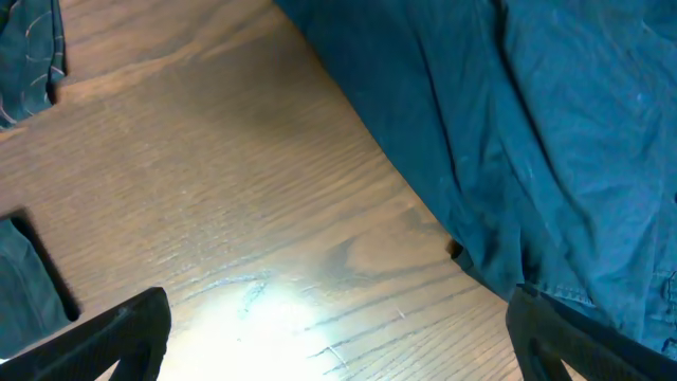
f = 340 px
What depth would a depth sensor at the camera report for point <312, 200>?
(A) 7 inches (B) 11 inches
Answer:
B
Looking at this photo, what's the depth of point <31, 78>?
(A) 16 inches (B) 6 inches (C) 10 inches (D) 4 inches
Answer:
C
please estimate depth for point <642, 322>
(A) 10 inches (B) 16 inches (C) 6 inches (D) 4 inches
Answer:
A
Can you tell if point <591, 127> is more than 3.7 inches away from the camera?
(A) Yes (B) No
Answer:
A
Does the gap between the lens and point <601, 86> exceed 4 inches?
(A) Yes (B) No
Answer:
A
